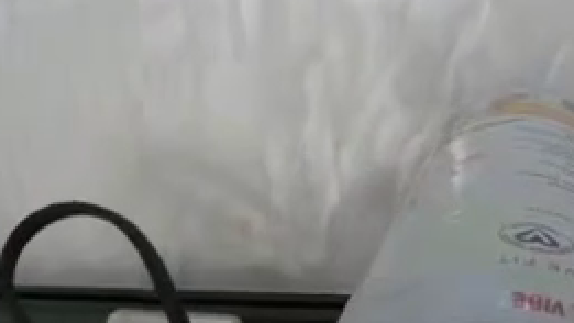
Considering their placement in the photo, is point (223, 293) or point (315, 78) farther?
point (223, 293)

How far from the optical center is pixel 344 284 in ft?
0.625

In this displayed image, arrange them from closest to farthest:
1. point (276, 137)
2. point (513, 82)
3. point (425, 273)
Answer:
point (425, 273)
point (513, 82)
point (276, 137)

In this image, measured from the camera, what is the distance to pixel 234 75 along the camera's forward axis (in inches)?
7.29

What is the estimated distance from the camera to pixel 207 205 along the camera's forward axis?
0.647ft

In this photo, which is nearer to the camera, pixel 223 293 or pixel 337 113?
pixel 337 113

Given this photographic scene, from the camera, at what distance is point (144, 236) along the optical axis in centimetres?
20.7

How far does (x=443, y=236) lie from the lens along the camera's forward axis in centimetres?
9.9

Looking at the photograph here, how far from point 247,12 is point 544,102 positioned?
0.073 meters

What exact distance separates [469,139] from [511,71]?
30 mm

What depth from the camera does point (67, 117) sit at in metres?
0.204

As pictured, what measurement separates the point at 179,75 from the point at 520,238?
117 millimetres

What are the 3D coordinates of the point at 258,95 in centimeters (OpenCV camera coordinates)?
(-0.6, -1.6, 18.5)

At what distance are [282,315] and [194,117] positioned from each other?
5.6 cm

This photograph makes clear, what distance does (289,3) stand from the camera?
0.577ft

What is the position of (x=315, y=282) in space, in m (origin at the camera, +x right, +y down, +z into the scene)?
(0.008, 0.033, 0.194)

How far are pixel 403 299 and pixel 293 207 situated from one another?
0.346ft

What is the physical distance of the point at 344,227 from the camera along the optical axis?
186 millimetres

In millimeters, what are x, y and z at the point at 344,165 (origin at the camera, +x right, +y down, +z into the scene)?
(15, 1, 182)

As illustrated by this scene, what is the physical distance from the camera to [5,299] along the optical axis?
8.59 inches

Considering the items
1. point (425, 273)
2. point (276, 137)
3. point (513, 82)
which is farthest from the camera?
point (276, 137)

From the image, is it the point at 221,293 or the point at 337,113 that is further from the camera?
the point at 221,293

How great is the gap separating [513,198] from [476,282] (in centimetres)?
2.9
